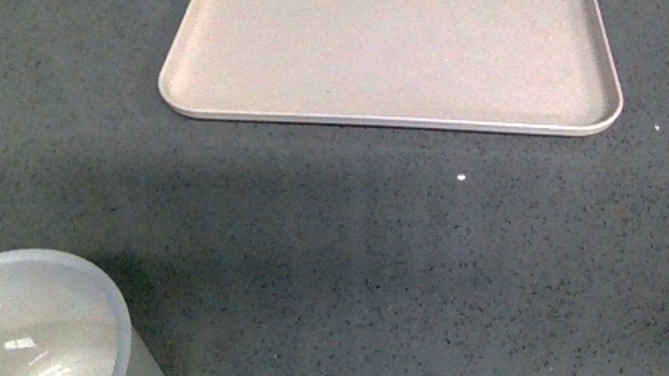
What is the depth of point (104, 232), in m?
0.360
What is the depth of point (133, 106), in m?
0.426
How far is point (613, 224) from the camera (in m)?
0.368
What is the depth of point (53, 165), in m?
0.390
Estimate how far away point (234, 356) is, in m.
0.315
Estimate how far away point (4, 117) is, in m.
0.415
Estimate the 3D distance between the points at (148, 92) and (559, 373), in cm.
31.6
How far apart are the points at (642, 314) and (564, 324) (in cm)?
4.3
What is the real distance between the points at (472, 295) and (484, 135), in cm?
12.0
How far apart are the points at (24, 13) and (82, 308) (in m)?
0.353
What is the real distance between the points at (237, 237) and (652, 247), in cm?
23.9
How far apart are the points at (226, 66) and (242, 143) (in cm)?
8.3
